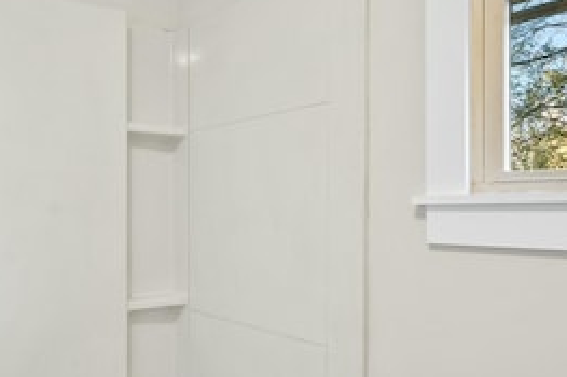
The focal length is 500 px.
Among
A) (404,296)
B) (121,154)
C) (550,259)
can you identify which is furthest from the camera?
(121,154)

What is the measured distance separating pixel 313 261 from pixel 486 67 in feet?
1.92

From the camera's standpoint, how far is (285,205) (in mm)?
1354

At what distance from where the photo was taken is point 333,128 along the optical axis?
4.13ft

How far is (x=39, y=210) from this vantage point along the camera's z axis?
1.38 metres

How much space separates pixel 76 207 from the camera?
4.78 feet

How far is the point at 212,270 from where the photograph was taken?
1572 mm

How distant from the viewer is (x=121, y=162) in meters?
1.55

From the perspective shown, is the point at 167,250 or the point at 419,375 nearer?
the point at 419,375

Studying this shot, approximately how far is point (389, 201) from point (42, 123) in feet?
3.24

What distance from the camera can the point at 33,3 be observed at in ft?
4.58

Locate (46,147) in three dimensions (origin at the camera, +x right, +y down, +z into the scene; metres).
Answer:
(-0.70, -0.12, 1.40)

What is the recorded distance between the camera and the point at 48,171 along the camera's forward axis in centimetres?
140

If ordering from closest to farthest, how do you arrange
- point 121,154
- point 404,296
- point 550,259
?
point 550,259, point 404,296, point 121,154

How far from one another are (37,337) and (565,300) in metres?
1.30

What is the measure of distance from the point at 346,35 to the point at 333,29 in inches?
1.8

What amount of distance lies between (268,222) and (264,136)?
9.6 inches

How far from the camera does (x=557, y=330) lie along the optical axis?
921mm

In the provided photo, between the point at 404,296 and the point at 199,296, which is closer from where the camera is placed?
the point at 404,296

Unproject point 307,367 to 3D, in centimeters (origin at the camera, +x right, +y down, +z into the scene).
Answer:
(5, 47, 128)

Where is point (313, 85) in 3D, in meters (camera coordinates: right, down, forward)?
(0.06, -0.26, 1.31)

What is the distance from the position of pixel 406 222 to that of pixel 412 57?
36 cm
